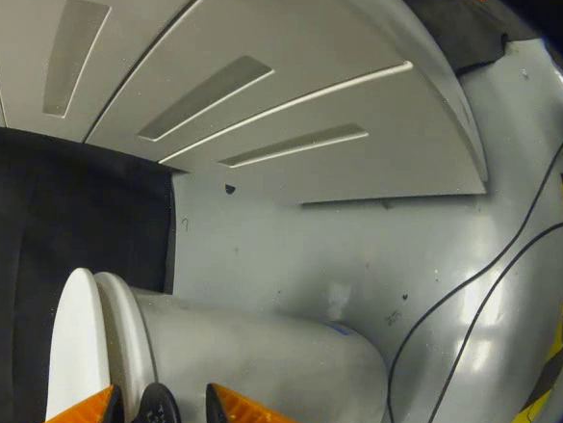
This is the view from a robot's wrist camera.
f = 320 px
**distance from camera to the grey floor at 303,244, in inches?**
It's roughly 24.9 in from the lens.

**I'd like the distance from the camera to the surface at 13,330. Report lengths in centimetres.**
It's 65.2 cm away.

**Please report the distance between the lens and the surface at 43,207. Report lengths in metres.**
Maybe 0.849 m.

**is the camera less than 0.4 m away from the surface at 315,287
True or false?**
false

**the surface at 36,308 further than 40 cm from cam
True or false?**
true

